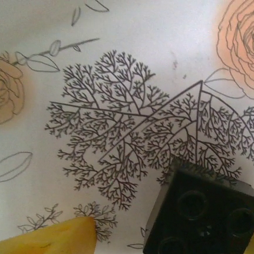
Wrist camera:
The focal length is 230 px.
sideways offset the black four-stud brick seen at x=204, y=232 vs gripper
[mm]
right by 12

